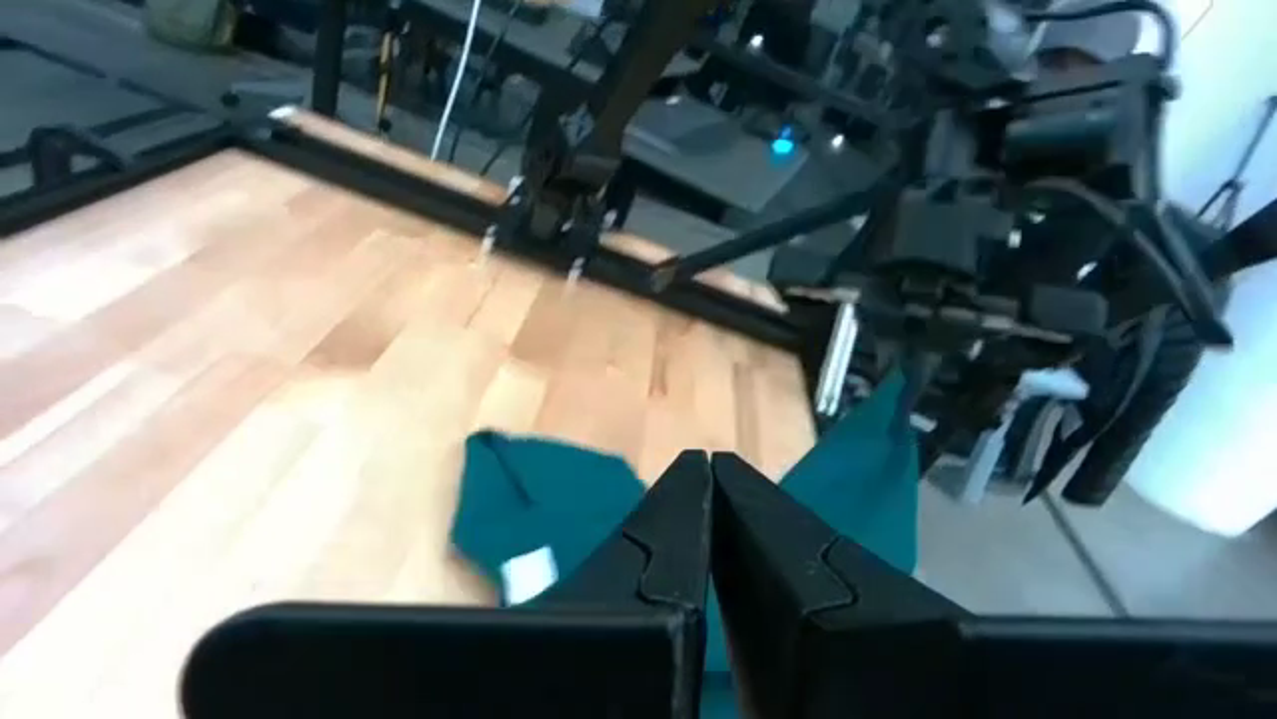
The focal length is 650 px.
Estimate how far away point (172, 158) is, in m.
0.655
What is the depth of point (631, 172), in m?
1.073
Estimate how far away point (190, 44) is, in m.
3.193
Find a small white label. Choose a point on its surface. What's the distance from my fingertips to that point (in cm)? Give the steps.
Where the fingertips would meet: pixel (704, 480), depth: about 11.0 cm
Small white label: pixel (529, 572), depth: about 42.9 cm
Ahead = object depth - fingertip depth = 42.9 - 11.0 = 31.9 cm
Right of the fingertips: about -8.6 cm
Down from the fingertips: about 11.7 cm
Total distance = sqrt(ahead^2 + right^2 + down^2) = sqrt(31.9^2 + (-8.6)^2 + 11.7^2) = 35.0 cm
